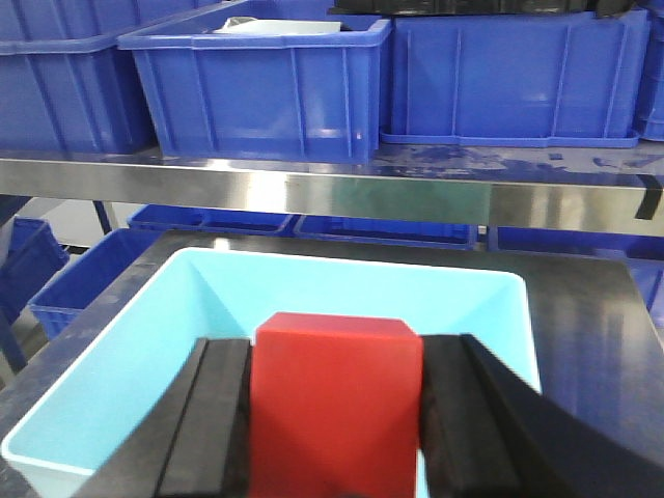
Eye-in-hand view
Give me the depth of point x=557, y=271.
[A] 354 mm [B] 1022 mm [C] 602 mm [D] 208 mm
C

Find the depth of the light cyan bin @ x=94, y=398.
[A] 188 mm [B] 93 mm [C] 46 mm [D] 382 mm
D

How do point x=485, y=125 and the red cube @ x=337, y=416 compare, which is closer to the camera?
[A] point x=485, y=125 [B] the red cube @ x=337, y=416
B

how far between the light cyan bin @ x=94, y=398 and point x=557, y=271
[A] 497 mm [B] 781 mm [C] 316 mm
A

